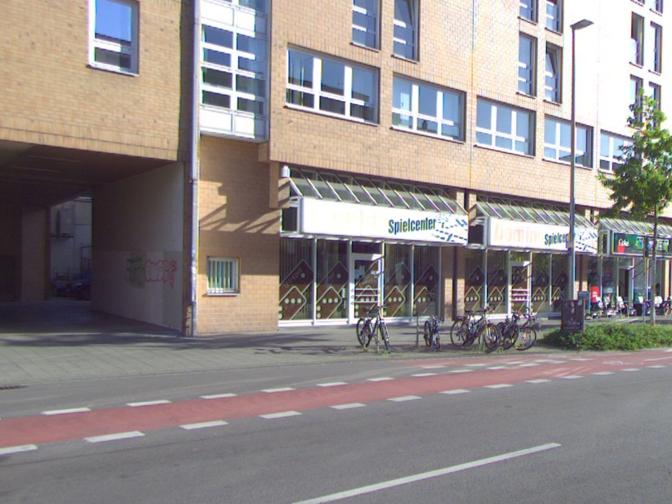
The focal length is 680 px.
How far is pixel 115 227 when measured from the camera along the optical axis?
886 inches

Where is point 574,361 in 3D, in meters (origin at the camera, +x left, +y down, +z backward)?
(-5.08, 2.23, -13.89)

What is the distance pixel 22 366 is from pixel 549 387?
898 centimetres

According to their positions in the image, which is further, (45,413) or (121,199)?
(121,199)

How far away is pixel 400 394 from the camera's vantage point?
31.1ft

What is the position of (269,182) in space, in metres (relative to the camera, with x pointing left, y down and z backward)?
(1.86, -1.92, -19.95)

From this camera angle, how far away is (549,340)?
18155 millimetres

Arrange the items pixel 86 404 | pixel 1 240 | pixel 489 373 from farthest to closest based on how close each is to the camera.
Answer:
pixel 1 240 → pixel 489 373 → pixel 86 404

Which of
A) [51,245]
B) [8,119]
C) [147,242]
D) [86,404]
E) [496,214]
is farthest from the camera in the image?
[51,245]

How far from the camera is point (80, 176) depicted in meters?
22.4

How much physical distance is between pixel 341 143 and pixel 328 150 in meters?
0.51

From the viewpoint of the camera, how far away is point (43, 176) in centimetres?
2238

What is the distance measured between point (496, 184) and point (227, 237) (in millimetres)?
10484

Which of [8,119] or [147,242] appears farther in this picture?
[147,242]

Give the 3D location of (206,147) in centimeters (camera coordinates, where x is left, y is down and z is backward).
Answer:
(345, -270, -1893)

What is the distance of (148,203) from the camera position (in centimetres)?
2012

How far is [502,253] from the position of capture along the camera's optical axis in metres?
26.1

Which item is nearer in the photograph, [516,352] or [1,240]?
[516,352]

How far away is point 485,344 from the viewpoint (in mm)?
17219

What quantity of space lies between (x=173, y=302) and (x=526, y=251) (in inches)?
582

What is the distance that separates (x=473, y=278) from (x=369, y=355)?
444 inches

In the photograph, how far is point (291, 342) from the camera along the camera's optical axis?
16791mm

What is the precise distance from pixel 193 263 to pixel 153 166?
11.7 ft
